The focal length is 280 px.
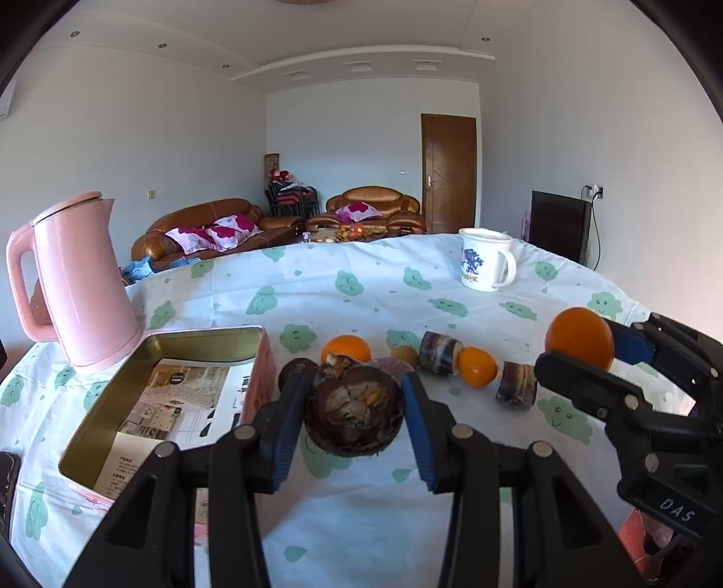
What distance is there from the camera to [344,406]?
10.0 cm

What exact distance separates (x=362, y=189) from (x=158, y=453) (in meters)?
4.100

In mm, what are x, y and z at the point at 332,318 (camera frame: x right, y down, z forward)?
(-28, 12, 365)

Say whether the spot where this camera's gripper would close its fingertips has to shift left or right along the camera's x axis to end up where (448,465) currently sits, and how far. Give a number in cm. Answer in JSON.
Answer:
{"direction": "right", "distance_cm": 2.7}

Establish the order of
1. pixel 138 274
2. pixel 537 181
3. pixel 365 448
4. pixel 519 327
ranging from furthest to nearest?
pixel 537 181
pixel 138 274
pixel 519 327
pixel 365 448

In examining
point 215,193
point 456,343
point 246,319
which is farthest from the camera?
point 215,193

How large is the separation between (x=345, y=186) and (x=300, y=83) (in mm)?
2036

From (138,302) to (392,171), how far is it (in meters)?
4.216

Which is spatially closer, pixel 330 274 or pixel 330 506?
pixel 330 506

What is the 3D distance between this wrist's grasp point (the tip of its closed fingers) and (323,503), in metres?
0.090

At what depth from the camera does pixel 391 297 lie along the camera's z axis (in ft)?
1.368

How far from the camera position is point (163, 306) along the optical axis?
0.376 m

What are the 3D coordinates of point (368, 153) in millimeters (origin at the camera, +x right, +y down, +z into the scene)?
(222, -2424, 3815)

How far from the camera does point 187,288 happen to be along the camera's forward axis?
0.397 metres

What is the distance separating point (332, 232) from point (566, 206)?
1.828 m

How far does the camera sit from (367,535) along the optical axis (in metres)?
0.122

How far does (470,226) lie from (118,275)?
4.557 m

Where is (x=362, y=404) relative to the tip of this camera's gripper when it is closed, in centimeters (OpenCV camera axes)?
(0.3, 0.1, -3.0)

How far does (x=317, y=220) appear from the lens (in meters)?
3.428

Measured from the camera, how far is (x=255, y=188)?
3917 millimetres

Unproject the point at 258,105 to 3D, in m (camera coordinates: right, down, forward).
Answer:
(-1.586, -3.405, 3.480)

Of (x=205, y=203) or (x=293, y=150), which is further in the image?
(x=293, y=150)

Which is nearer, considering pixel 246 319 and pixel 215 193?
pixel 246 319

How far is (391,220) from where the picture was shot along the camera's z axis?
3337mm

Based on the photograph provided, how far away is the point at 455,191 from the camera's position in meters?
3.860

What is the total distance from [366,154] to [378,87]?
47.06 inches

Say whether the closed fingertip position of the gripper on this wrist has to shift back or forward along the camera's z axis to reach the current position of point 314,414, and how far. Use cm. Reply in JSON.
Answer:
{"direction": "back", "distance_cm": 2.8}
